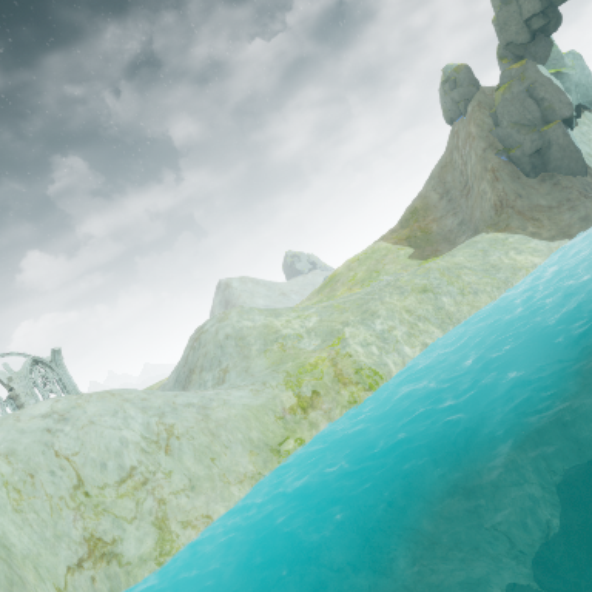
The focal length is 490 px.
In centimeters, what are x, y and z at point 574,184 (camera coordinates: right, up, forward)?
(2314, 927, 3752)

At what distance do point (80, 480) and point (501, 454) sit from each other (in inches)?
741

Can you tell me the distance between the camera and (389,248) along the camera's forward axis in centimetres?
4594

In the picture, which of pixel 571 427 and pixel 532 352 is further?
pixel 532 352

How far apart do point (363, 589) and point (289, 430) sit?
8941mm

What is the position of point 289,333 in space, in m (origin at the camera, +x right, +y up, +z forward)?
(-0.19, -2.39, 32.90)

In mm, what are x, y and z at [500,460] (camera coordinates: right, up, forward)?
(9354, -7410, 21702)

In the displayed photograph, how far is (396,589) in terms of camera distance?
1808 centimetres

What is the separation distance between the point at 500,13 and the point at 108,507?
4682 centimetres

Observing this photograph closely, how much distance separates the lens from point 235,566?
66.6 feet

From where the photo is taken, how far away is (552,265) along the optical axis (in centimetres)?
3127

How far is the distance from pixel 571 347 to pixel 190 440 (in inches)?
809

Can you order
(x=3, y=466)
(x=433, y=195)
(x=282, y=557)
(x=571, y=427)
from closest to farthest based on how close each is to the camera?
(x=282, y=557) < (x=571, y=427) < (x=3, y=466) < (x=433, y=195)

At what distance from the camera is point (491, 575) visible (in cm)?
1731

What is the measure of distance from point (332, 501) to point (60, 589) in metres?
10.9

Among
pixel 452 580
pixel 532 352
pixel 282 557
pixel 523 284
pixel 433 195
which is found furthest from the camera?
pixel 433 195

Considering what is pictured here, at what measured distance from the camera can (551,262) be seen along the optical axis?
31.7 m

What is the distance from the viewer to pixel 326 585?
1879 cm

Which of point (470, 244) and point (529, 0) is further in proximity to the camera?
point (529, 0)

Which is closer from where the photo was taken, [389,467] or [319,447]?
[389,467]

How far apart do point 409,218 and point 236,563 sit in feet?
124

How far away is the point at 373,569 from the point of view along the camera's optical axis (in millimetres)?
18961

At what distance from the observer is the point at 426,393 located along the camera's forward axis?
85.8 ft
